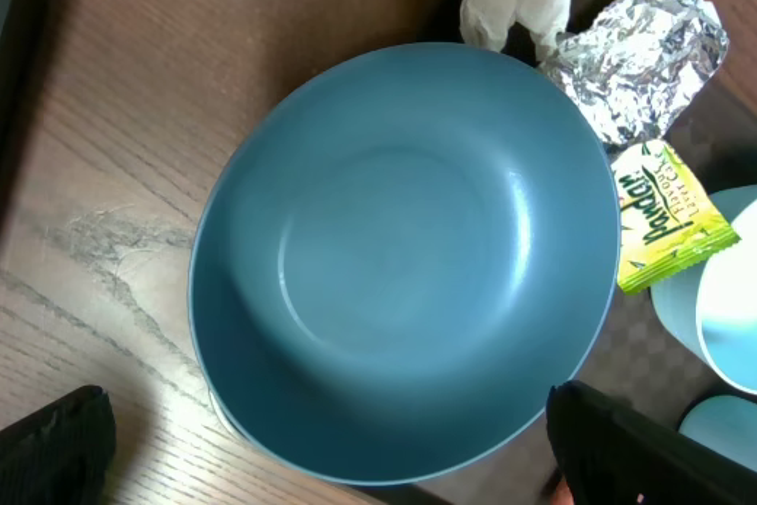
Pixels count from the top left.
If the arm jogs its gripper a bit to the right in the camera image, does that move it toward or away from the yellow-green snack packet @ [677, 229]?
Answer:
Toward.
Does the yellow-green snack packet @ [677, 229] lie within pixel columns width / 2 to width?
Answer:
Yes.
